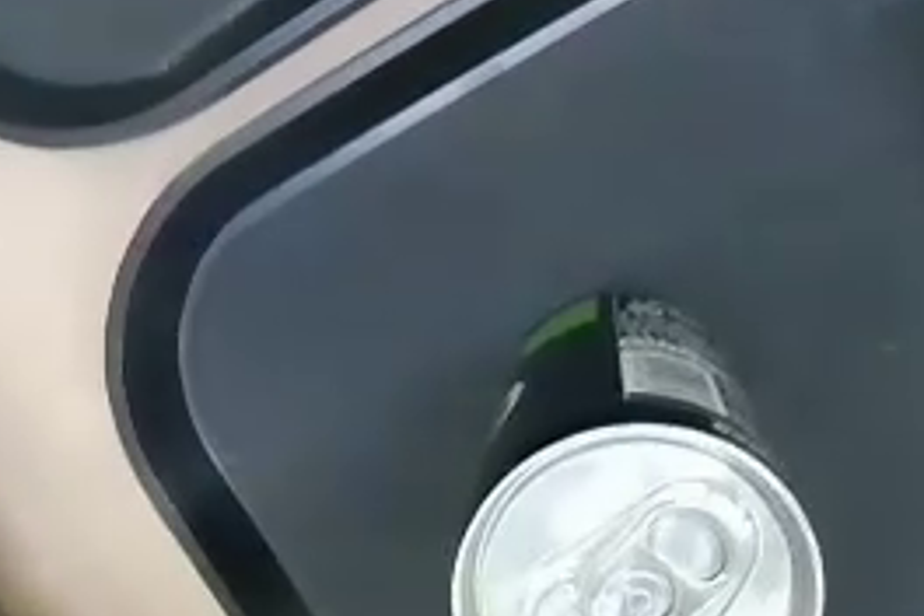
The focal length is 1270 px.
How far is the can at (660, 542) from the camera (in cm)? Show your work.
Real size ≈ 5.0 cm
Opposite edges: (484, 489), (823, 591)
Size in pixels = √((823 - 484)² + (591 - 489)²) = 354 px
Depth = focal length · real size / size in pixels = 1270 · 5.0 / 354 = 17.9 cm
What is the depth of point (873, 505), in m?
0.294
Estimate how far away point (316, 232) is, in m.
0.281
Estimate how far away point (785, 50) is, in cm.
26.8
